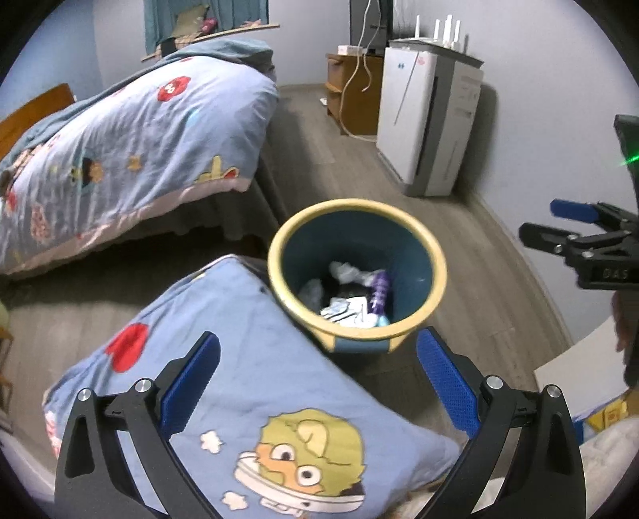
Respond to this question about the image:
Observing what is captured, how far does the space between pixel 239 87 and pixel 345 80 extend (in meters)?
1.024

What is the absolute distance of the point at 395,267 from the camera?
47.2 cm

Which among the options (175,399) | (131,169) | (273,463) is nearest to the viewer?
(175,399)

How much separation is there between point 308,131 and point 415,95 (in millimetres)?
842

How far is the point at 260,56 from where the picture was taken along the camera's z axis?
1.486 feet

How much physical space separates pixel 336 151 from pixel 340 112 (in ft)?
0.939

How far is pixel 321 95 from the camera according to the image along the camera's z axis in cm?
206.6

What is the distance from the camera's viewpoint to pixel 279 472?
193 millimetres

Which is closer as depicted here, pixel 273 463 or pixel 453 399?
pixel 453 399

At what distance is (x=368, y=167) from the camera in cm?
104.2

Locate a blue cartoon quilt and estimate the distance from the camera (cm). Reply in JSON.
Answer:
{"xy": [255, 382], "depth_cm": 26.1}

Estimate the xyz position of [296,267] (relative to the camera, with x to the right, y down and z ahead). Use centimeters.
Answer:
(-4.1, 0.7, 43.1)

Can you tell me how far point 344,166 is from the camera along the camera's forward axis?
104.3 centimetres

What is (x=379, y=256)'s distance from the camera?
0.490m

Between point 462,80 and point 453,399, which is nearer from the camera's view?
point 453,399

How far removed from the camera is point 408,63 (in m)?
0.599

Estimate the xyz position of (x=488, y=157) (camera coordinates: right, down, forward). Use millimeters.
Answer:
(628, -396, 693)

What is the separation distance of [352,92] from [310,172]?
0.579 meters
